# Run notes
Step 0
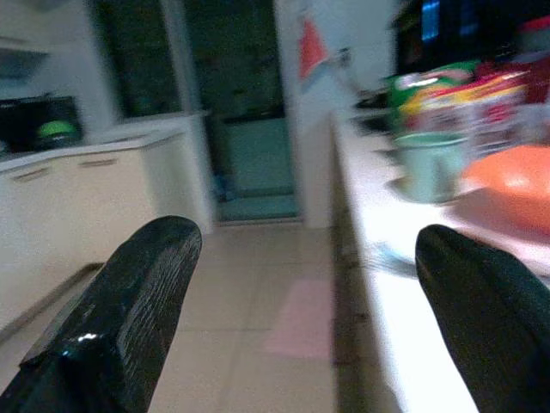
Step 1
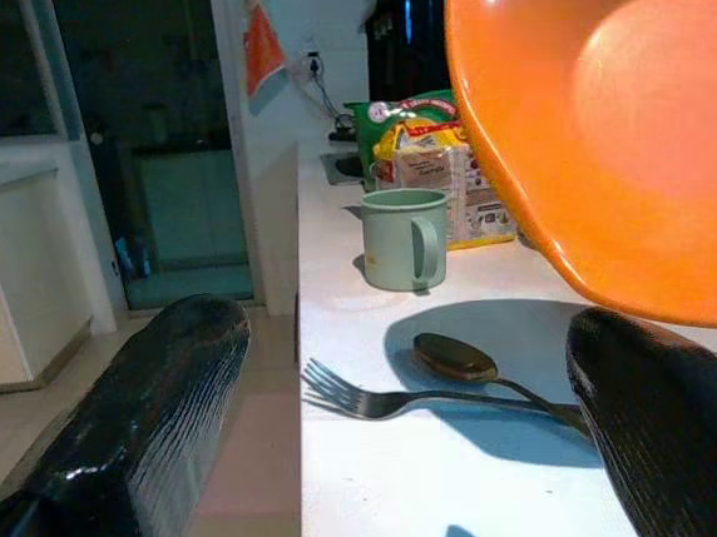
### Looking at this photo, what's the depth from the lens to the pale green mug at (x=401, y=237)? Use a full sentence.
The z-distance from the camera to the pale green mug at (x=401, y=237) is 45.0 centimetres.

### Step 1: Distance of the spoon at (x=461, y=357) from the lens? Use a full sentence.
From where the picture was taken, the spoon at (x=461, y=357) is about 33.3 centimetres away.

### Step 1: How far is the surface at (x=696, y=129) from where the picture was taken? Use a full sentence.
The surface at (x=696, y=129) lies at roughly 20.6 centimetres from the camera.

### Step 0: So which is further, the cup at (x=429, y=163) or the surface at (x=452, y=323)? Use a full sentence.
Of the cup at (x=429, y=163) and the surface at (x=452, y=323), the one farther from the camera is the cup at (x=429, y=163).

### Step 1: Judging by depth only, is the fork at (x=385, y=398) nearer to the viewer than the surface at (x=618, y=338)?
no

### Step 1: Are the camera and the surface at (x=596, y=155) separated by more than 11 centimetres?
yes

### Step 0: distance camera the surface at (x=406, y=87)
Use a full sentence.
From the lens, the surface at (x=406, y=87) is about 61.1 centimetres away.

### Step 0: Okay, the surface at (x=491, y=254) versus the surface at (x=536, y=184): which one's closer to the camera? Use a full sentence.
Between the surface at (x=491, y=254) and the surface at (x=536, y=184), the one more in the foreground is the surface at (x=491, y=254).

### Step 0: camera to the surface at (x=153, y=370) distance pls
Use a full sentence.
Measured from the camera, the surface at (x=153, y=370) is 7.2 centimetres away.

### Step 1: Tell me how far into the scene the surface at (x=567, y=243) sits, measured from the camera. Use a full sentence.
The surface at (x=567, y=243) is at a depth of 17.3 centimetres.

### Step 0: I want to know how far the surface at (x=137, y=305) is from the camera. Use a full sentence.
Along the camera's viewing axis, the surface at (x=137, y=305) is 6.3 centimetres out.

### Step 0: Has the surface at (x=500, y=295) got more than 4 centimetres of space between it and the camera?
yes

